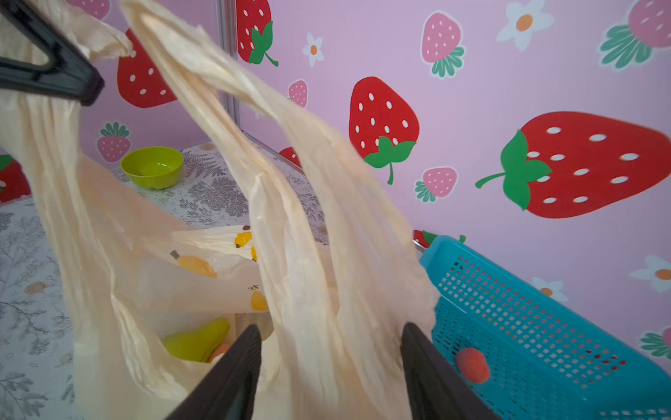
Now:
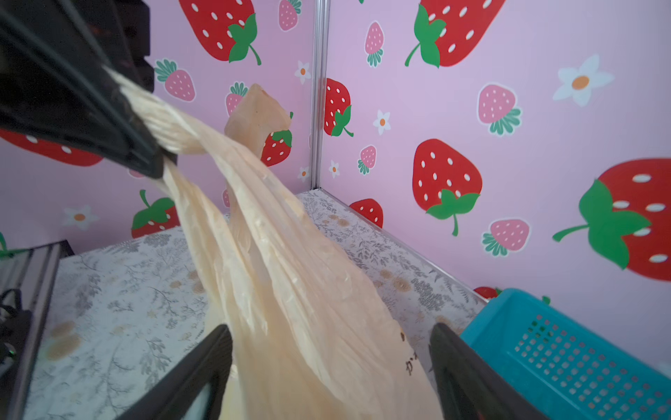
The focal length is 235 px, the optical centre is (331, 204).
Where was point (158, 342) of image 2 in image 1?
[20, 378]
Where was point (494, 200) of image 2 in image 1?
[429, 148]
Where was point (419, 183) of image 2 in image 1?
[356, 128]
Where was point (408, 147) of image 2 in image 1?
[344, 85]
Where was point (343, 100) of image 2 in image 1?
[261, 12]
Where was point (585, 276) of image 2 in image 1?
[495, 217]
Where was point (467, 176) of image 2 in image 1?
[405, 123]
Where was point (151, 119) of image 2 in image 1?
moved
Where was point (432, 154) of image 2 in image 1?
[370, 96]
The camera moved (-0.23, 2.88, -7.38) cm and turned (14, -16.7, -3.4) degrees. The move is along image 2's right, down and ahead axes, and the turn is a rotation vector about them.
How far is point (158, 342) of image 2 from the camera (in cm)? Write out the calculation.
Same point in image 1: (20, 378)
Lens distortion: small, but non-square pixels can throw off triangulation
Depth by eye: about 39.1 cm
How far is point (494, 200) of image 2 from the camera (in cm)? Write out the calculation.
Same point in image 1: (429, 148)
Lens distortion: small
With the camera's turn undone = (429, 148) rotated by (-14, 16.7, 3.4) degrees = (521, 211)
Shift in x = 521 - 494 = 27 px
Pixels from centre = 521 - 331 = 190 px
Depth = (focal length * move right - pixels from centre * move ahead) / shift = (235 * (-0.23) - 190 * (-7.38)) / 27 = (-54.05 - (-1402.2)) / 27 = 1348.15 / 27 = 49.9 cm
